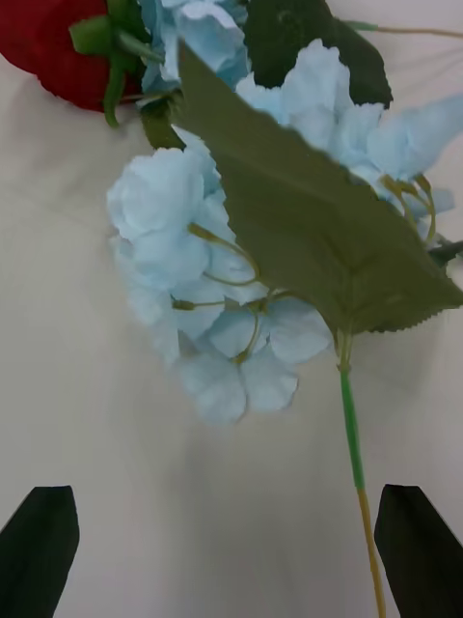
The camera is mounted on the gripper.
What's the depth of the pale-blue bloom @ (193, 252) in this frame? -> about 0.141 meters
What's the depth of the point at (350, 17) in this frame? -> about 0.306 meters
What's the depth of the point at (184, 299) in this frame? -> about 0.159 meters
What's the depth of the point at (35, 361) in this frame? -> about 0.177 meters
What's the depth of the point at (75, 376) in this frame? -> about 0.178 meters
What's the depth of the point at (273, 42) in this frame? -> about 0.162 meters
